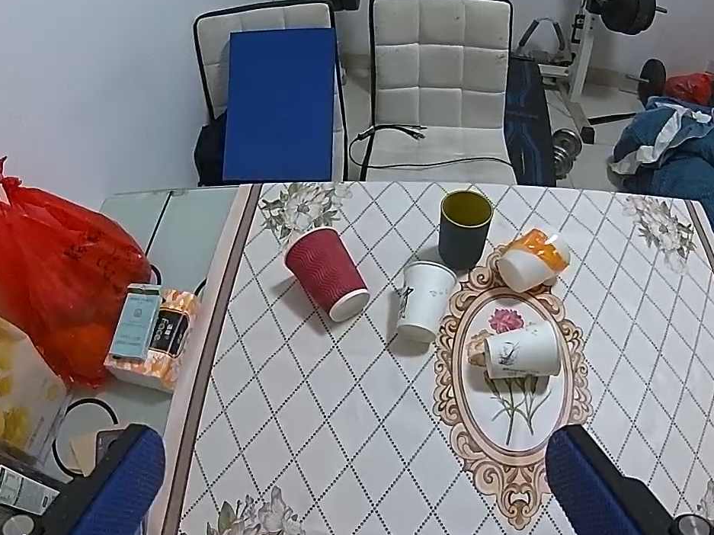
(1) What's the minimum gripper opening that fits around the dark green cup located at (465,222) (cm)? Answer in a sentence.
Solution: The real-world width of the dark green cup located at (465,222) is close to 6.7cm.
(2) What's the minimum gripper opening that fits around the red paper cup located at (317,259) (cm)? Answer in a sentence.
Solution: The real-world width of the red paper cup located at (317,259) is close to 7.6cm.
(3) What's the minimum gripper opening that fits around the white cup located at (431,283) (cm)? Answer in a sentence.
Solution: The real-world width of the white cup located at (431,283) is close to 6.1cm.
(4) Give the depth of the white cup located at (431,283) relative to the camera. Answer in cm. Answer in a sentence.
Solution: From the lens, the white cup located at (431,283) is about 61.5cm away.
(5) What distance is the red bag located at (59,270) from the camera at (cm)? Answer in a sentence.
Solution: The estimated depth of the red bag located at (59,270) from the camera is 55.6cm.
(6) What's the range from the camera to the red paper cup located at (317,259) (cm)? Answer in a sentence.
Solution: The camera sees the red paper cup located at (317,259) at a depth of 63.3cm.
